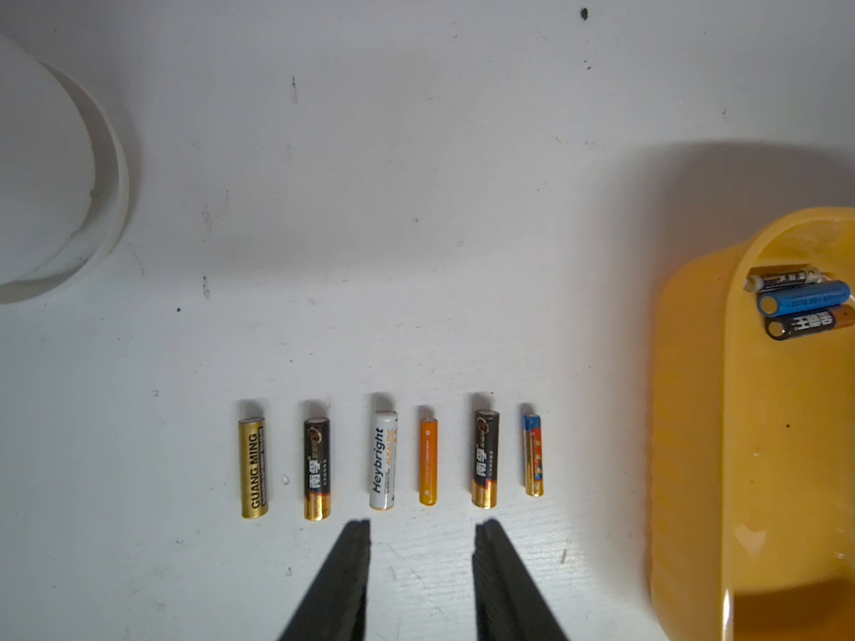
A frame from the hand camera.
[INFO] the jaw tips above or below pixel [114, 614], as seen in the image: above
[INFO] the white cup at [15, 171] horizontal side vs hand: left
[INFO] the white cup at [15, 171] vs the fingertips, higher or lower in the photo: higher
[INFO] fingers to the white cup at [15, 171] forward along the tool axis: 0.098m
